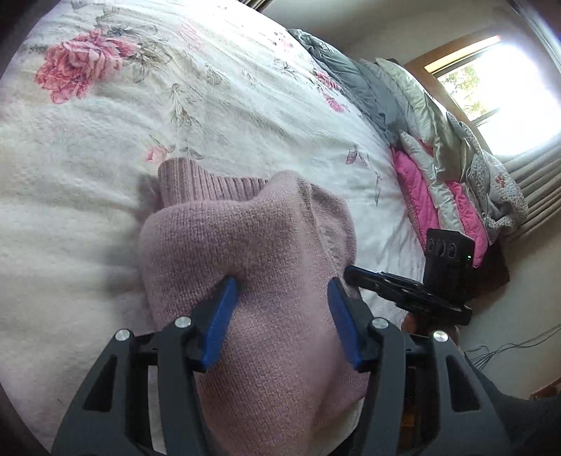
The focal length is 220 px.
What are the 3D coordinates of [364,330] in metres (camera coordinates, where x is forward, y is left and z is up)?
(0.076, -0.033, -0.040)

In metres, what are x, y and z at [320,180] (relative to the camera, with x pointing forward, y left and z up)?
(0.343, -0.063, 0.084)

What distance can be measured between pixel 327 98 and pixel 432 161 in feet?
1.944

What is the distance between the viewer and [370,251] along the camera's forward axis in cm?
37.6

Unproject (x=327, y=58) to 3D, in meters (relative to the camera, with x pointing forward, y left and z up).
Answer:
(0.812, -0.228, 0.870)

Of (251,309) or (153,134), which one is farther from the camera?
(153,134)

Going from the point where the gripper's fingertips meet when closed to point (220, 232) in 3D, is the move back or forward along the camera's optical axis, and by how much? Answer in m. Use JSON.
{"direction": "back", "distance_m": 0.024}

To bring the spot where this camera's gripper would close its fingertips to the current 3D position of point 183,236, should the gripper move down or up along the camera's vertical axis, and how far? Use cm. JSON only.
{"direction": "up", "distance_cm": 3.2}

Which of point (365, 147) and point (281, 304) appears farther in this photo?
point (365, 147)

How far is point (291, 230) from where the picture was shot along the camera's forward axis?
142mm

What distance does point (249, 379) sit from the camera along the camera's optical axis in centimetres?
9.4

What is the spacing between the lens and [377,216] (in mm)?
471

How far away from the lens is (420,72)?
3.487 ft

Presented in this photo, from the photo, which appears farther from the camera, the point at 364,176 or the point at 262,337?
the point at 364,176

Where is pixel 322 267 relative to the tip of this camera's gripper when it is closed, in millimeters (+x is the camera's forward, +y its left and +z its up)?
(54, -35, 3)

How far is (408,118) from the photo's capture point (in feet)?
2.731

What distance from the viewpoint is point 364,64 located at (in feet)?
3.031

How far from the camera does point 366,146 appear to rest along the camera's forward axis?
0.546 metres

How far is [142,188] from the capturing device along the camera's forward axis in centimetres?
12.3

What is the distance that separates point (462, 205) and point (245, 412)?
101.2 centimetres

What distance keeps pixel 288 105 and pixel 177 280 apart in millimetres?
379

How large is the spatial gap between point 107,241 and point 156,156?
0.255 feet

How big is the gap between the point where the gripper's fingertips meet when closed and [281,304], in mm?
11

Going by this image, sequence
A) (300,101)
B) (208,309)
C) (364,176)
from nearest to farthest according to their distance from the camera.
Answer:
(208,309), (300,101), (364,176)

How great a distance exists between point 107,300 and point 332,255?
7.51 inches

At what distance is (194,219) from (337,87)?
84.9 centimetres

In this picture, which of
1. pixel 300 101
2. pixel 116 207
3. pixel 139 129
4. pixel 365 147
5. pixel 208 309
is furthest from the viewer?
pixel 365 147
